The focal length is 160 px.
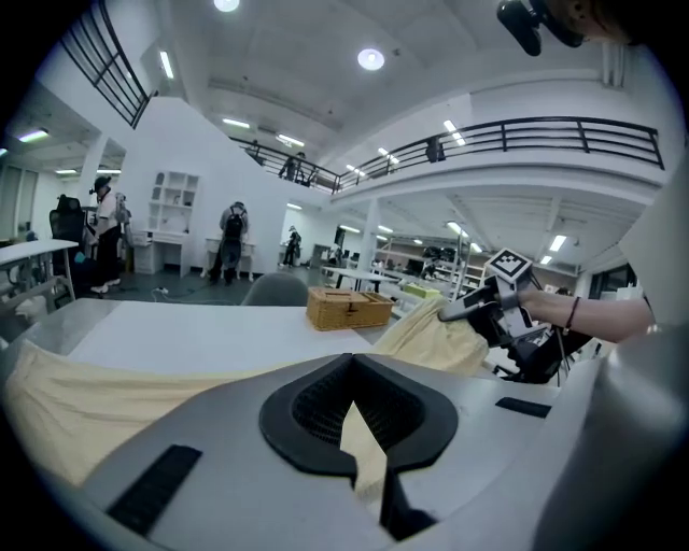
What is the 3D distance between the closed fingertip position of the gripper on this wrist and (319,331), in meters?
0.383

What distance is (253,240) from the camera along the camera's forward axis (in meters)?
3.246

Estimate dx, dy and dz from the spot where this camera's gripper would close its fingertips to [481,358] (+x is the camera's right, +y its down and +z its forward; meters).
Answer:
(0.204, 0.083, 0.092)

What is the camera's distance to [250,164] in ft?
9.135

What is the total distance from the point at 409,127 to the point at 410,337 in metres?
6.582

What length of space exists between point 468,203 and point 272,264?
4.675 metres

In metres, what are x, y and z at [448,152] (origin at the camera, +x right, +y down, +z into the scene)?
(1.985, -2.474, 2.537)

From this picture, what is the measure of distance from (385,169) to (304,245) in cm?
401.6

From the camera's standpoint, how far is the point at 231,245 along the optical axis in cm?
254.2

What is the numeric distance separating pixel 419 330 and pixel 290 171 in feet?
20.109

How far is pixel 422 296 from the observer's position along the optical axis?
361.6cm

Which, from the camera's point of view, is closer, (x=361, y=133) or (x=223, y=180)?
(x=223, y=180)

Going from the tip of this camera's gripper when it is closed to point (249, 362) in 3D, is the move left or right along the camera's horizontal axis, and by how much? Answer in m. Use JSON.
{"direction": "left", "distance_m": 0.210}

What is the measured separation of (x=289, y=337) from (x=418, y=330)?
1.035 feet

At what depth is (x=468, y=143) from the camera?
1.982 m

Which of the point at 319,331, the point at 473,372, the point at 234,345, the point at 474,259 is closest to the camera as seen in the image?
the point at 473,372

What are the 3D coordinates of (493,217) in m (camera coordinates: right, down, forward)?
(3.487, -1.374, 3.085)

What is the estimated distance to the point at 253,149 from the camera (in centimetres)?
393.0

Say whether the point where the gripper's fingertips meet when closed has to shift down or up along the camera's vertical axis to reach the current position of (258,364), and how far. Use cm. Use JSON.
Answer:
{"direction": "down", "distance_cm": 12.7}

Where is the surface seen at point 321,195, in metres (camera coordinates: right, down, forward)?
(-1.010, -2.783, 5.353)

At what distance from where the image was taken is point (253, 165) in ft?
9.284

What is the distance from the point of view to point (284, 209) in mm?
3516

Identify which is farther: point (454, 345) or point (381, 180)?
point (381, 180)

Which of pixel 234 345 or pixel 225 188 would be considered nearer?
pixel 234 345

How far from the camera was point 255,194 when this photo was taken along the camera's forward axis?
9.974 ft

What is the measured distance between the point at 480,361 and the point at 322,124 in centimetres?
794.2

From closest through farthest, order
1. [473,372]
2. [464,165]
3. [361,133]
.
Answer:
[473,372], [464,165], [361,133]
